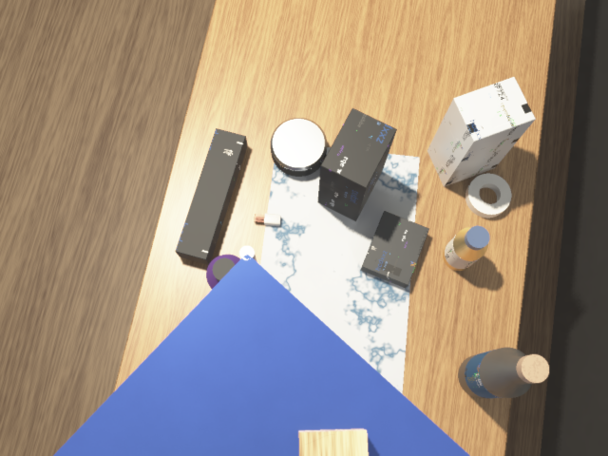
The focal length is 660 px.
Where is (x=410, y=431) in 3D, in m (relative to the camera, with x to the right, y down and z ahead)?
(0.064, 0.123, 0.400)

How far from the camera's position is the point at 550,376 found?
5.191 ft

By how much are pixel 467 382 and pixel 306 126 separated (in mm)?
430

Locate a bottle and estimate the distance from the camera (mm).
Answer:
[465,248], 882 mm

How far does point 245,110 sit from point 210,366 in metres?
0.683

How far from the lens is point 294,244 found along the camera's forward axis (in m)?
0.980

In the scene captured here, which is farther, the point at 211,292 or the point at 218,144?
the point at 218,144

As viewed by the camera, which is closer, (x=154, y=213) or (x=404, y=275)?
(x=404, y=275)

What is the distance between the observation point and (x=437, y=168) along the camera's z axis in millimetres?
1003

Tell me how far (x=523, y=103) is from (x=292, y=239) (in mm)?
373

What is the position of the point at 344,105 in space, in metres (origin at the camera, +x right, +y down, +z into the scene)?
(0.063, -0.191, 1.039)

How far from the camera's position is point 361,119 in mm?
857

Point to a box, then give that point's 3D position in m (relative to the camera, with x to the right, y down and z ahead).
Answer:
(354, 163), at (0.065, -0.081, 0.842)

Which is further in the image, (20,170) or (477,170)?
(20,170)

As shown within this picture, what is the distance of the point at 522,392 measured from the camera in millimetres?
788

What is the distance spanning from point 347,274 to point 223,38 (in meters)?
0.431

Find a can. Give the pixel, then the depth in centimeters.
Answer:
(298,146), 98.2 centimeters

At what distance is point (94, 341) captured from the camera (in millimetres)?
1615

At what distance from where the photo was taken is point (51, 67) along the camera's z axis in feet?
5.907

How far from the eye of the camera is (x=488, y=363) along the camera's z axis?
797 mm
